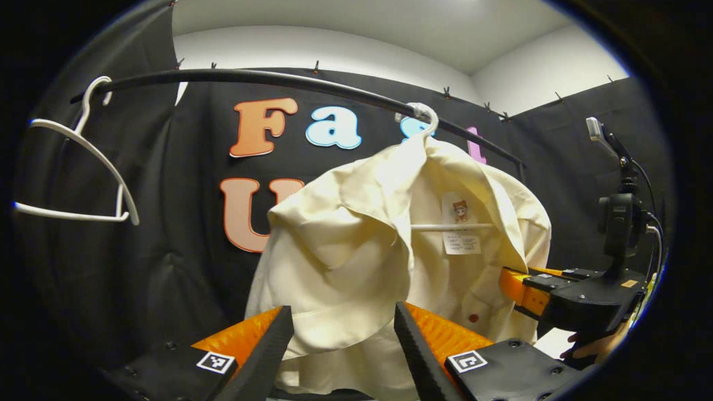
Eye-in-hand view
How far is the surface at [479, 235] from where the picture was taken? 25.0 centimetres
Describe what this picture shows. A cream garment hangs from a black rail beside an empty white hanger, with robot grippers in front of it and colourful letters on a black curtain behind.
The black rail @ [262, 81] — depth? 18.4 centimetres
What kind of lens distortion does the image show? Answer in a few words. Wide fisheye distortion with dark corners
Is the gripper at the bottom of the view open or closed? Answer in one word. Open
How far does the surface at [306, 262] sit from the surface at [325, 117]? 79.5 centimetres
